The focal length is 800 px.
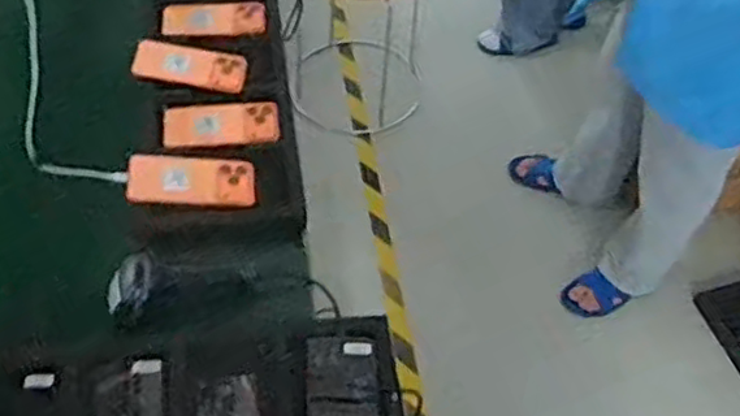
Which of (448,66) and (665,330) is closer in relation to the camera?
(665,330)

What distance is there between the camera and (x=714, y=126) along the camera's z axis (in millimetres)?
1393

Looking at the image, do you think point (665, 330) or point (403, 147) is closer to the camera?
point (665, 330)

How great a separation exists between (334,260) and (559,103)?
86.6cm

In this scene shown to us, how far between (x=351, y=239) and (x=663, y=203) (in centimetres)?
68.8

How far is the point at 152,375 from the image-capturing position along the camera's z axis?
0.90 meters

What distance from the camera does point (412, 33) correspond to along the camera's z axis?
2.21m

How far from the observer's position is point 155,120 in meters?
1.14

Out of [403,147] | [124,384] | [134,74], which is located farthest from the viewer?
[403,147]

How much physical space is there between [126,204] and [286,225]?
0.684ft

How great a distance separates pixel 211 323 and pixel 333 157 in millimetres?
1110

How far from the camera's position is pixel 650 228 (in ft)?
5.47

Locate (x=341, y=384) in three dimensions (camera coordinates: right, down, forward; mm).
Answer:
(-33, 194, 892)

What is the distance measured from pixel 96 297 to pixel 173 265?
118 millimetres

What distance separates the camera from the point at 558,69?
229.9 centimetres

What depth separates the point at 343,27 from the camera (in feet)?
7.90

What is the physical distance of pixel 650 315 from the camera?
1718 millimetres

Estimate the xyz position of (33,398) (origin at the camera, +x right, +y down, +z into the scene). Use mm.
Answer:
(-376, 212, 886)

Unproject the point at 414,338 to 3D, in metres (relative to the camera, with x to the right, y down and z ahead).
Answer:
(0.093, 0.281, 1.747)

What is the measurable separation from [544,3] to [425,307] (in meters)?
1.00

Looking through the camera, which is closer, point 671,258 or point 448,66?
point 671,258

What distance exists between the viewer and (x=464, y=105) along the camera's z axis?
88.76 inches

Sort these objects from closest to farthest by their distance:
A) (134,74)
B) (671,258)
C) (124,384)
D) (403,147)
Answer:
(124,384), (134,74), (671,258), (403,147)
